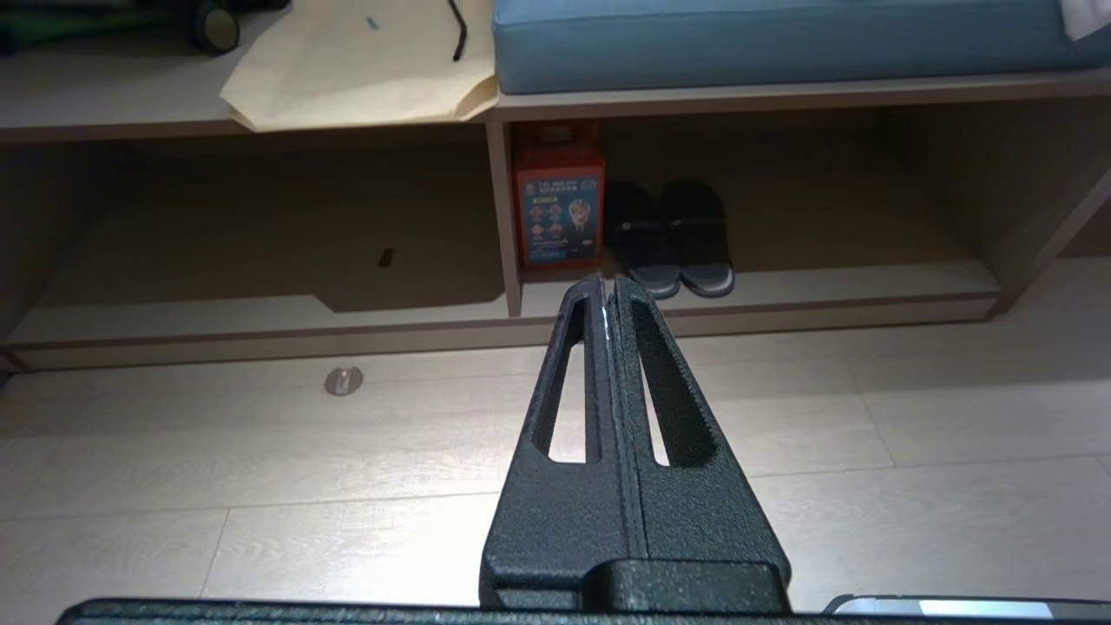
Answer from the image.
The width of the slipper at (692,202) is 98 mm.
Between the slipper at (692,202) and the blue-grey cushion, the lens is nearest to the blue-grey cushion.
